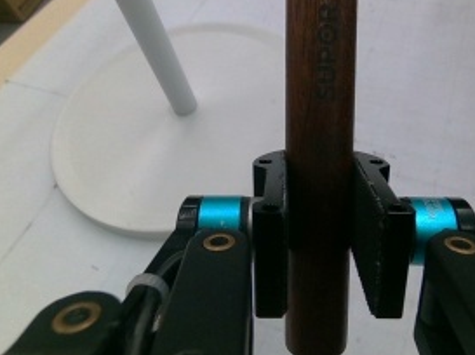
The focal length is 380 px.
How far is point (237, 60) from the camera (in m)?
0.318
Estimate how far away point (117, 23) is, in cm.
38.3
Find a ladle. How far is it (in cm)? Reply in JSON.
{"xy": [319, 131], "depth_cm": 8.6}
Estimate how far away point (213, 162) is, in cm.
26.2
